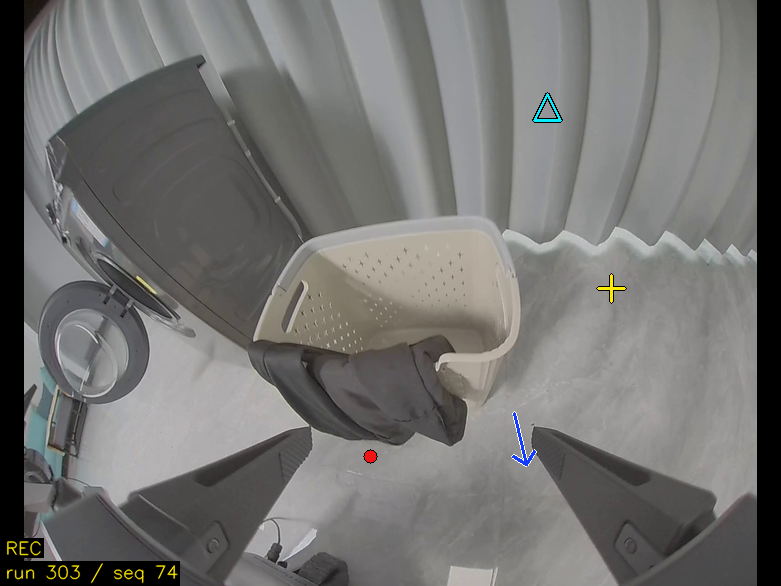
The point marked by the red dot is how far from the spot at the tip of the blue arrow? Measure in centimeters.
36 centimetres.

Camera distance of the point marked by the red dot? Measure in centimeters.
49 centimetres.

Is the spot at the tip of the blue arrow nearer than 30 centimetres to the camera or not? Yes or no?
No.

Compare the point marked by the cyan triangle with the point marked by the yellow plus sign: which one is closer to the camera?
The point marked by the cyan triangle.

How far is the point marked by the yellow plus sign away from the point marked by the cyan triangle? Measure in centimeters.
55 centimetres.

